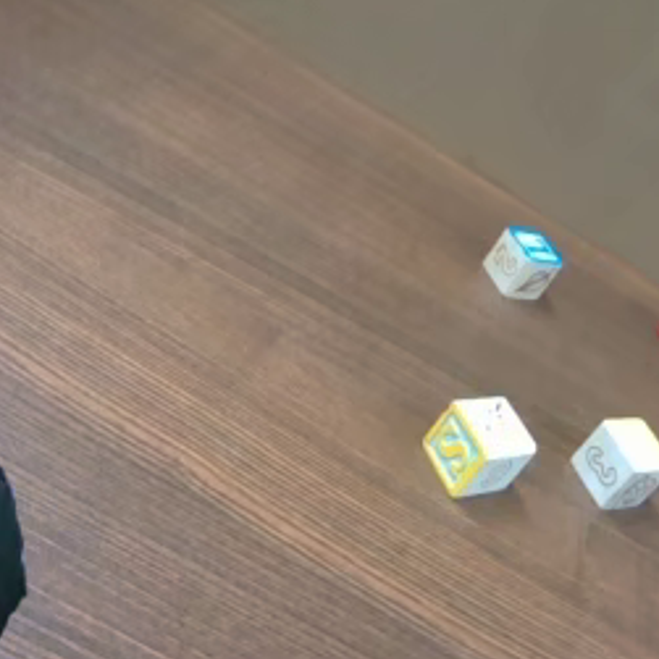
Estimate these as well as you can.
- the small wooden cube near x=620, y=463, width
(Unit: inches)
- I'd say 1.5 in.
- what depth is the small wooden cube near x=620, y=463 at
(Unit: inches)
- Approximately 15.1 in.
